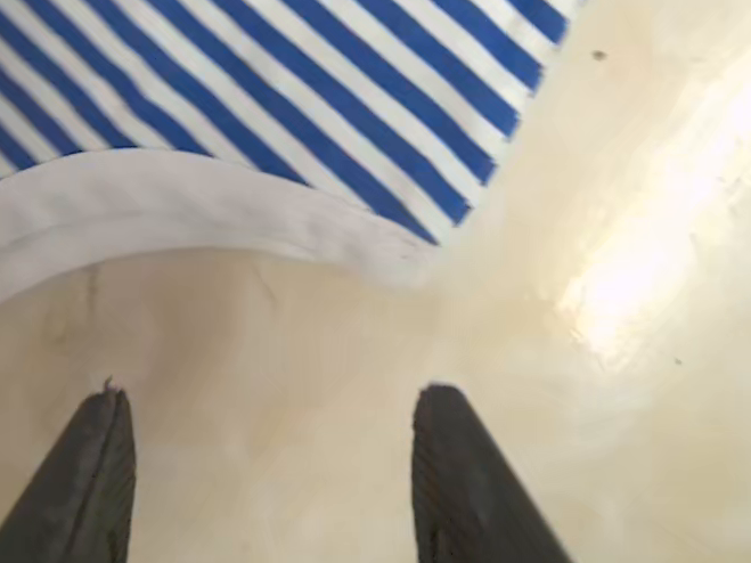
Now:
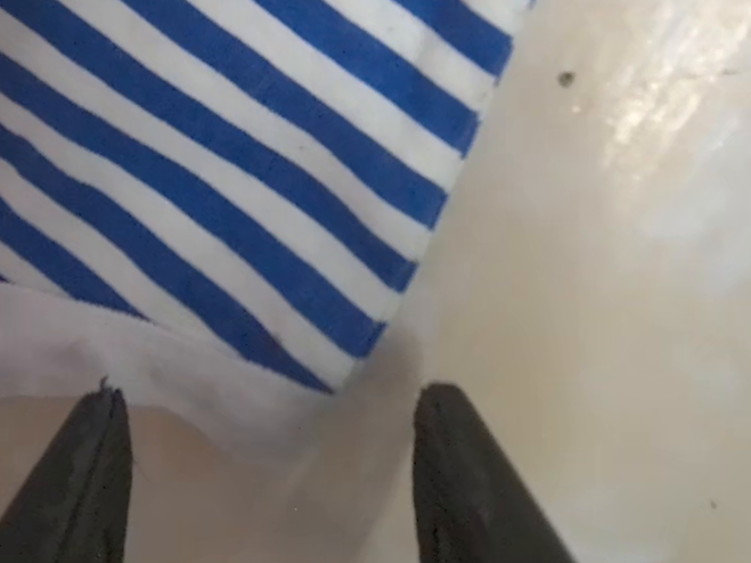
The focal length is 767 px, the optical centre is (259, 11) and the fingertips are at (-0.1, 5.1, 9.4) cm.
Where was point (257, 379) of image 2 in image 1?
[390, 231]
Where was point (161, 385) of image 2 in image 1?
[320, 238]
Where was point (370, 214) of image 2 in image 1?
[470, 126]
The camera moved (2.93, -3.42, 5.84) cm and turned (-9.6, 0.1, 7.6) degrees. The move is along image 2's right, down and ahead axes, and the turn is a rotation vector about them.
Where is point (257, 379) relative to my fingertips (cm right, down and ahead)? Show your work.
In image 1: (390, 231)
Lens distortion: small
Without the rotation = (390, 231) rotated by (9.6, -0.1, -7.6) degrees = (403, 79)
Disparity in y = 79 - 379 = -300 px
Pixels from centre = 79 - 11 = 68 px
Depth = (focal length * move down - pixels from centre * move ahead) / disparity = (767 * (-3.42) - 68 * 5.84) / (-300) = (-2623.14 - 397.12) / (-300) = -3020.26 / (-300) = 10.1 cm
Right of the camera: about 0.0 cm
Down from the camera: about 4.5 cm
Offset = (right, down, depth) - fingertips = (0.0, 4.5, 10.1) - (-0.1, 5.1, 9.4) = (0.1, -0.6, 0.7) cm
Is that point where the fingertips would close? maybe
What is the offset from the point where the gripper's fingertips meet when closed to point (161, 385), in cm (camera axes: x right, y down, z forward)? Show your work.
In image 1: (320, 238)
Lens distortion: small
Without the rotation = (320, 238) rotated by (9.6, -0.1, -7.6) degrees = (337, 94)
Disparity in y = 94 - 385 = -291 px
Pixels from centre = 94 - 11 = 83 px
Depth = (focal length * move down - pixels from centre * move ahead) / disparity = (767 * (-3.42) - 83 * 5.84) / (-291) = (-2623.14 - 484.72) / (-291) = -3107.86 / (-291) = 10.7 cm
Right of the camera: about -1.4 cm
Down from the camera: about 4.9 cm
Offset = (right, down, depth) - fingertips = (-1.4, 4.9, 10.7) - (-0.1, 5.1, 9.4) = (-1.3, -0.2, 1.3) cm
Is that point where the fingertips would close? maybe
